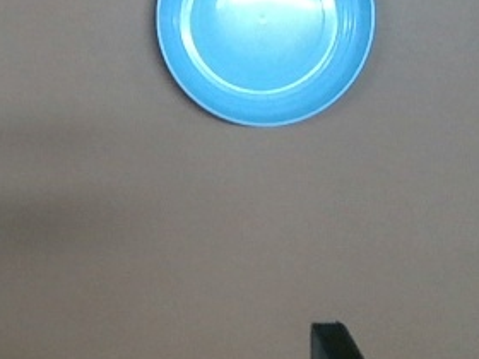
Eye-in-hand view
[INFO] true distance point x=363, y=129 to point x=41, y=118: 30 centimeters.
[INFO] measured depth of the sky blue plate at x=266, y=14: 61 centimeters.
[INFO] distance camera to point x=423, y=9: 63 centimeters.
[INFO] point x=9, y=207 z-depth: 62 centimeters.
